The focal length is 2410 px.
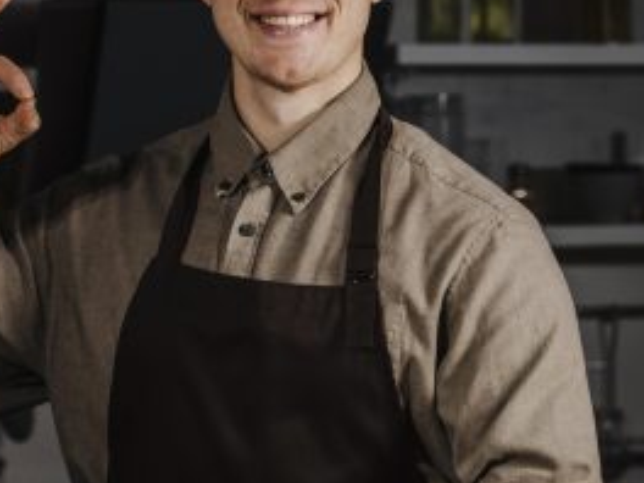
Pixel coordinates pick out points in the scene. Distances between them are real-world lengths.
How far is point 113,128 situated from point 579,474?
7.08 ft

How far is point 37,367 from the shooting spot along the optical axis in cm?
280

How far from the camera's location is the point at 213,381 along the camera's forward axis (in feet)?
8.69

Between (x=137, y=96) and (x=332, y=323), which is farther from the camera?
(x=137, y=96)

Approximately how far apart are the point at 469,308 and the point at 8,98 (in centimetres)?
237

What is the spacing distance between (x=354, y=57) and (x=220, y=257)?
0.89 ft

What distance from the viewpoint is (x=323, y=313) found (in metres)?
2.63

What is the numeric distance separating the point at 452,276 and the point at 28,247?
0.52 m

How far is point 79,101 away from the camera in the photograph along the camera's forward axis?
4.54 meters

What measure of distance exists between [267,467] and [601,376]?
2.87m

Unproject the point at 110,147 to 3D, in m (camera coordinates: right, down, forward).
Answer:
(-0.39, -0.18, 4.50)

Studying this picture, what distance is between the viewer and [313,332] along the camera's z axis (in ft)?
8.62

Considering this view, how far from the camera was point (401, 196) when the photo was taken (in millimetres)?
2679

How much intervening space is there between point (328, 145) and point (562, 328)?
13.7 inches

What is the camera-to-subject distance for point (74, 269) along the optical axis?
9.02 feet

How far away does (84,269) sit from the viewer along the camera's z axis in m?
2.75

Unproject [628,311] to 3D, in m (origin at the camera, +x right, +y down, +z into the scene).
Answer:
(0.69, 0.16, 5.43)

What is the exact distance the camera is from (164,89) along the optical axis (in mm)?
4498

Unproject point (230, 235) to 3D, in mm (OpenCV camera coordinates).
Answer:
(-103, -7, 2701)

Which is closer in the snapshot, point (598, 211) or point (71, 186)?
point (71, 186)

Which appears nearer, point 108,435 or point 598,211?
point 108,435
